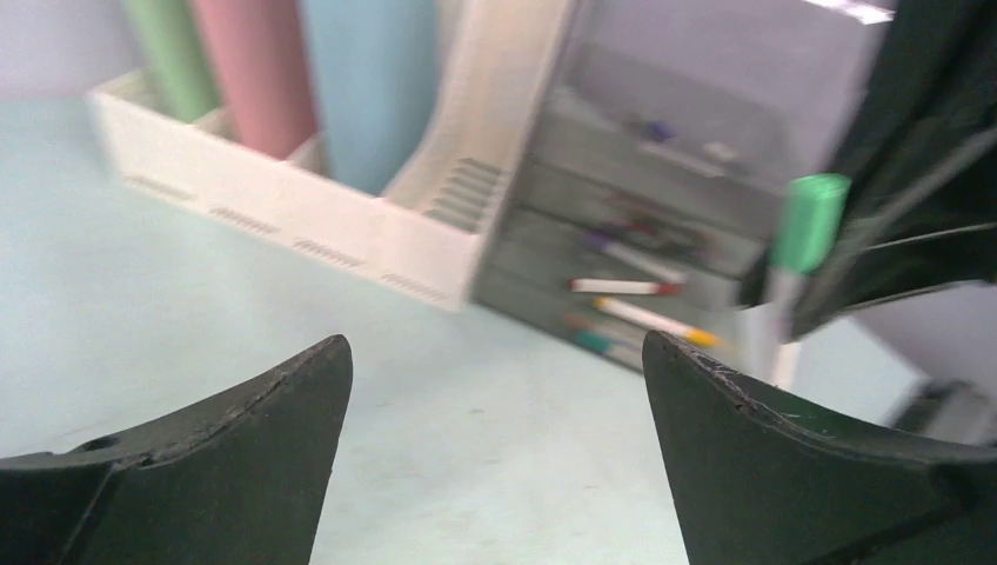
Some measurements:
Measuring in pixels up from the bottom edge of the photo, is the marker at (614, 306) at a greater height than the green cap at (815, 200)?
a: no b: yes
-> a
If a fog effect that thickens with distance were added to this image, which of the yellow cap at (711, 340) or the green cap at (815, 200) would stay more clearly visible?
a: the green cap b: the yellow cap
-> a
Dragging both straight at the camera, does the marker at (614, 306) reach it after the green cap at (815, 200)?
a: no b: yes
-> b
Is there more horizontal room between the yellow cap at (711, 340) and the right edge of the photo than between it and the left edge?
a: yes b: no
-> b
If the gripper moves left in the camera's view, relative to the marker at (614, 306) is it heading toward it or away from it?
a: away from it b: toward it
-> a
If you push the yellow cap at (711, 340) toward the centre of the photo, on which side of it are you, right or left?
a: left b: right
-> b
